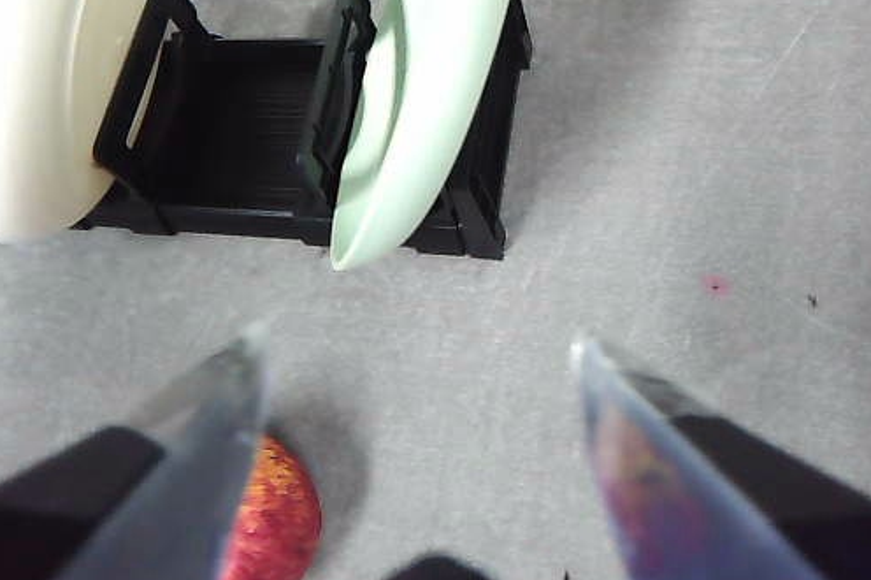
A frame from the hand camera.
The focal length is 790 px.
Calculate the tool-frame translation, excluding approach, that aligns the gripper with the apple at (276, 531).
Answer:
Left 53 mm; down 144 mm
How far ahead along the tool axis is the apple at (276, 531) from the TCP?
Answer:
110 mm
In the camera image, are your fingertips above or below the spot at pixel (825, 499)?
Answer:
Above
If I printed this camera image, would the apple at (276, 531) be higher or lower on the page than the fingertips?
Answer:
Lower
